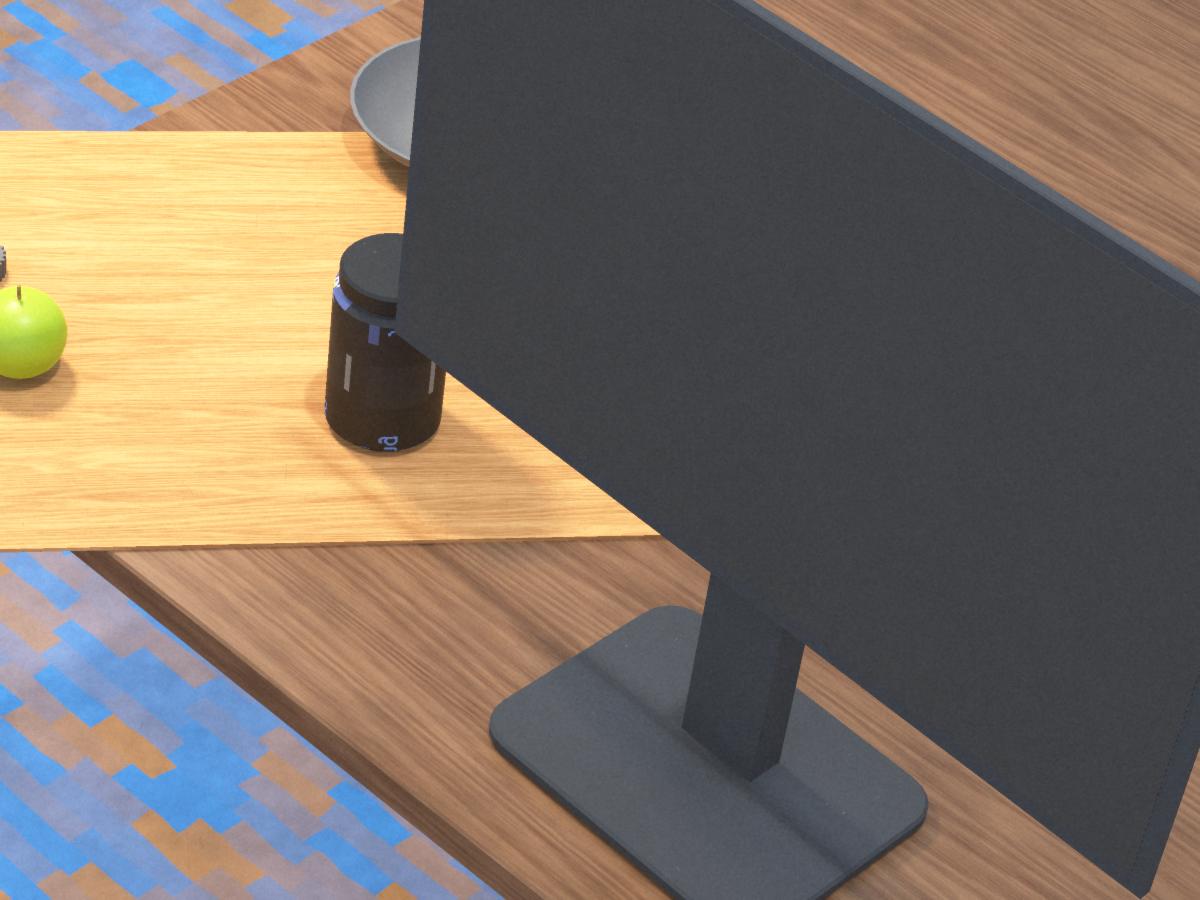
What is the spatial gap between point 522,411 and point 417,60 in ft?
1.826

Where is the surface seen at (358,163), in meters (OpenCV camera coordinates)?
(-0.171, -0.203, 2.200)

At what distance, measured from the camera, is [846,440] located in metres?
1.583

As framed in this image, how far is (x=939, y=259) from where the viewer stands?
1.480 m

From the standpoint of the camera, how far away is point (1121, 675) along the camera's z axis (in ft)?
4.948

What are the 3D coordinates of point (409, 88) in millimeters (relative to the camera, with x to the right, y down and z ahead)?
(-138, -262, 2252)

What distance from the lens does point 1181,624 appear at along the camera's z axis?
1464mm

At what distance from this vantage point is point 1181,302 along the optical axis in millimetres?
1381

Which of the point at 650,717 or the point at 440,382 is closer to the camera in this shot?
the point at 650,717

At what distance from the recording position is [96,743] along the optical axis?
9.653 feet

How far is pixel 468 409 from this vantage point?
79.23 inches

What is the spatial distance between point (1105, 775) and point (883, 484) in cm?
18.2

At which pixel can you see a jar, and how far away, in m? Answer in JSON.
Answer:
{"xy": [376, 360], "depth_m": 1.916}

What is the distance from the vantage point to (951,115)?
233.5 centimetres

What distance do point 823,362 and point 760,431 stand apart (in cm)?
7.4

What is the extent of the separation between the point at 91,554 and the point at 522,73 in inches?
17.71

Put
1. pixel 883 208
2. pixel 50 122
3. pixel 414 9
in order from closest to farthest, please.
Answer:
pixel 883 208 < pixel 414 9 < pixel 50 122

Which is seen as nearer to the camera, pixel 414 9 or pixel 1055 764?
pixel 1055 764
